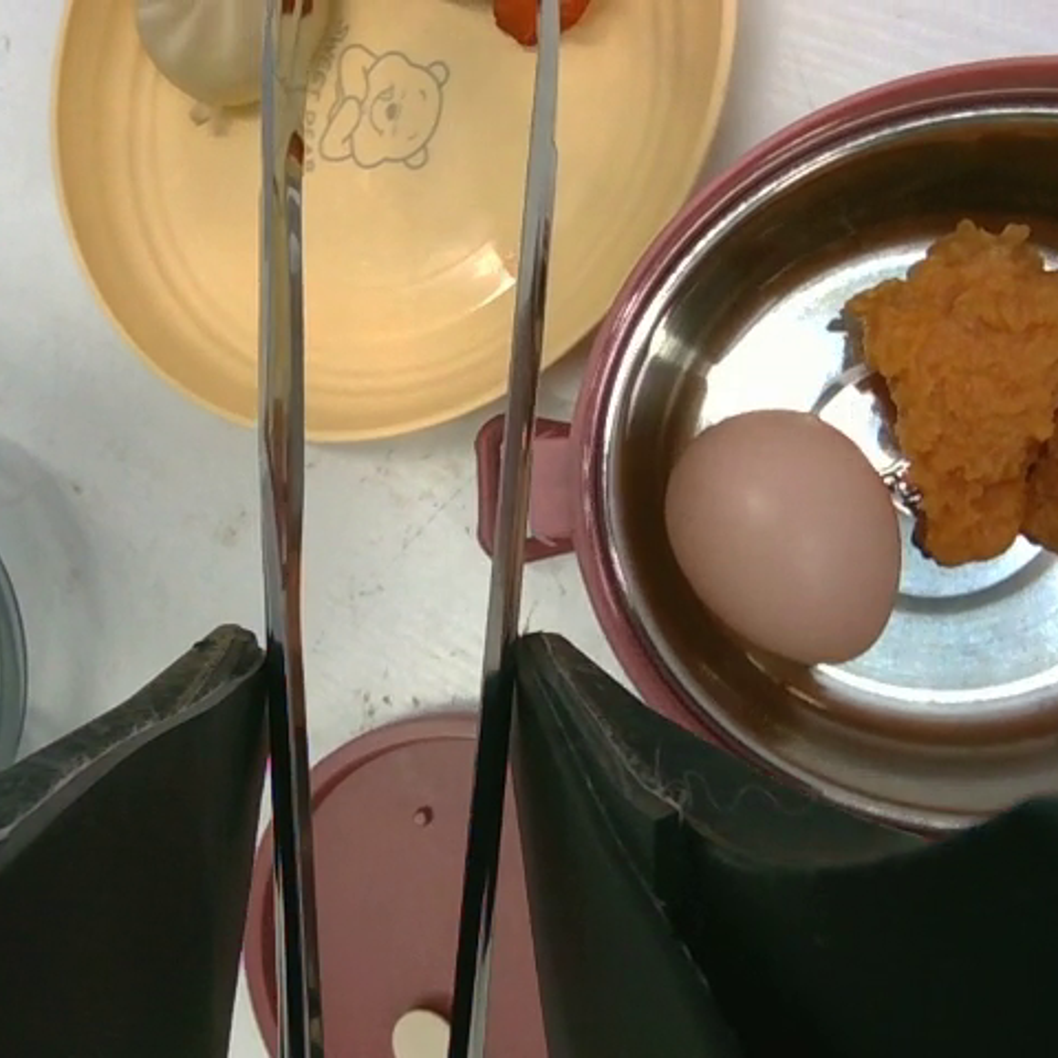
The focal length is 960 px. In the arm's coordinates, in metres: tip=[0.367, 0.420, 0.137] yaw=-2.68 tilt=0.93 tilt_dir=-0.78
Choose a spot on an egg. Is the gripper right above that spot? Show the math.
Egg: pixel (779, 501)
Spot straight below the gripper: (572, 589)
Error right in the picture ~ 0.055 m
Error up in the picture ~ 0.023 m
Picture right, in the arm's axes = (cos(yaw), sin(yaw)) = (cos(-2.68), sin(-2.68)) = (-0.895, -0.445)
Picture up, in the arm's axes = (-sin(yaw), cos(yaw)) = (0.445, -0.895)
Move = error right * picture right + error up * picture up = 0.055 * (-0.895, -0.445) + 0.023 * (0.445, -0.895) = (-0.039, -0.045) m
Goal = tip + move = (0.367, 0.420) + (-0.039, -0.045) = (0.328, 0.375) m
Length of the move = sqrt((-0.039)**2 + (-0.045)**2) = 0.060 m
Lined up (within 0.02 m)? 0.060 >= 0.02, so no
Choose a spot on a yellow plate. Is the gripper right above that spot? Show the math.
Yellow plate: pixel (422, 71)
Spot straight below the gripper: (572, 589)
Error right in the picture ~ -0.041 m
Error up in the picture ~ 0.146 m
Picture right, in the arm's axes = (cos(yaw), sin(yaw)) = (cos(-2.68), sin(-2.68)) = (-0.895, -0.445)
Picture up, in the arm's axes = (-sin(yaw), cos(yaw)) = (0.445, -0.895)
Move = error right * picture right + error up * picture up = -0.041 * (-0.895, -0.445) + 0.146 * (0.445, -0.895) = (0.102, -0.112) m
Goal = tip + move = (0.367, 0.420) + (0.102, -0.112) = (0.469, 0.308) m
Length of the move = sqrt(0.102**2 + (-0.112)**2) = 0.151 m
Lined up (within 0.02 m)? 0.151 >= 0.02, so no
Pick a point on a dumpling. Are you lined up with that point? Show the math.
Dumpling: pixel (195, 49)
Spot straight below the gripper: (572, 589)
Error right in the picture ~ -0.098 m
Error up in the picture ~ 0.149 m
Picture right, in the arm's axes = (cos(yaw), sin(yaw)) = (cos(-2.68), sin(-2.68)) = (-0.895, -0.445)
Picture up, in the arm's axes = (-sin(yaw), cos(yaw)) = (0.445, -0.895)
Move = error right * picture right + error up * picture up = -0.098 * (-0.895, -0.445) + 0.149 * (0.445, -0.895) = (0.154, -0.090) m
Goal = tip + move = (0.367, 0.420) + (0.154, -0.090) = (0.521, 0.330) m
Length of the move = sqrt(0.154**2 + (-0.090)**2) = 0.178 m
Lined up (within 0.02 m)? 0.178 >= 0.02, so no
